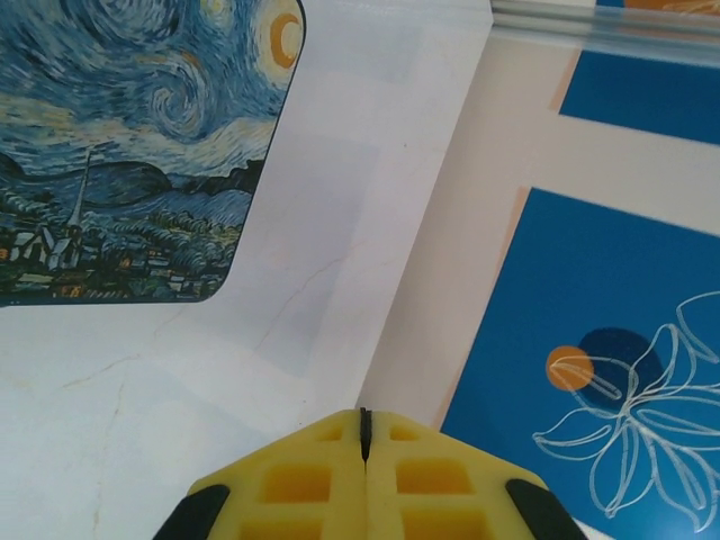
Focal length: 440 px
I'm wondering how far the point at x=86, y=353 is from the point at x=236, y=429. (Unit: centimeters)
Answer: About 19.2 centimetres.
I'm wondering how far the point at x=252, y=153 is from the point at x=312, y=173. (Unit: centimeters)
Answer: About 18.3 centimetres.
I'm wondering how far the point at x=75, y=24 is from the point at x=522, y=186. (Unit: centimeters)
Answer: About 63.3 centimetres.
From where this photo was taken, how far away is the point at x=75, y=24? (Unit: centimeters)
Answer: About 10.8 centimetres.
Estimate depth: the point at x=522, y=186. (Unit: centimeters)
Answer: About 65.6 centimetres.
